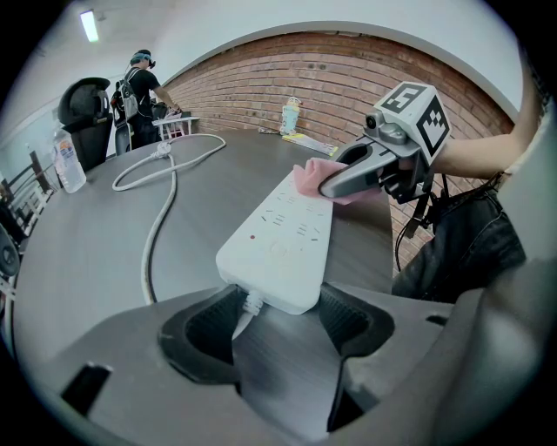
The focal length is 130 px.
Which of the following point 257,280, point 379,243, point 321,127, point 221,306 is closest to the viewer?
point 221,306

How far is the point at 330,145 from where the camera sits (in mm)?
648

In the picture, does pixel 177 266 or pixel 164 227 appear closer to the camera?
pixel 177 266

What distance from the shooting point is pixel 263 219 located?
0.13 meters

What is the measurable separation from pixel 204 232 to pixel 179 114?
7.189 ft

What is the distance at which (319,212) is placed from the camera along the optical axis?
0.16 m

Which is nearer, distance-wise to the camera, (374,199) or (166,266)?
(166,266)

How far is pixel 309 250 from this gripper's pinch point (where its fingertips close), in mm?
34

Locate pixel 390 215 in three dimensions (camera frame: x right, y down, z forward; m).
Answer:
(0.260, -0.014, 0.253)

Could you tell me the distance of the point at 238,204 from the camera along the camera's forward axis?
186 mm

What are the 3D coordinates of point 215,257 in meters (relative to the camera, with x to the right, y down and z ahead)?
(-0.063, 0.036, 0.122)

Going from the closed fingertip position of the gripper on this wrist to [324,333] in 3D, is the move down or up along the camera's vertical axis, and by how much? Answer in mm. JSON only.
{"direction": "down", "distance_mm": 40}

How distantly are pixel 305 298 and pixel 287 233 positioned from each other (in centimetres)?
5.9

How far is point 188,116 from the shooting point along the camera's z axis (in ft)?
4.39

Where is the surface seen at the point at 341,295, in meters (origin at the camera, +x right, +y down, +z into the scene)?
(0.035, 0.041, 0.064)

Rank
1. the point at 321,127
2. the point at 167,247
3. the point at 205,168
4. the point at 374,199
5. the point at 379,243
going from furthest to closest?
the point at 321,127, the point at 374,199, the point at 205,168, the point at 379,243, the point at 167,247

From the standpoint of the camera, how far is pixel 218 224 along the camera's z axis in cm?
15.3

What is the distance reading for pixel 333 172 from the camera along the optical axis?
0.533ft

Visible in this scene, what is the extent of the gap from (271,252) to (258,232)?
0.02 meters

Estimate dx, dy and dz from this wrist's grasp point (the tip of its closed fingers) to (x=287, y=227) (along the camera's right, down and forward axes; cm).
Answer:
(0.1, -4.7, 1.9)

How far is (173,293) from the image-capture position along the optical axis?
8.7 centimetres

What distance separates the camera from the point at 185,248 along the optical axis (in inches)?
4.74

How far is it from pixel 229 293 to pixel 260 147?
1.528 feet

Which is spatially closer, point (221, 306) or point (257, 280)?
point (221, 306)

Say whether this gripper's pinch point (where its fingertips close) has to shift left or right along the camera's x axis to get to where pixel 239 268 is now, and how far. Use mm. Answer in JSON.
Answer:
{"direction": "left", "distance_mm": 40}

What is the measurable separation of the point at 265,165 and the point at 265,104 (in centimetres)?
85.6

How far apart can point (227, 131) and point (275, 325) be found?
80.5 centimetres
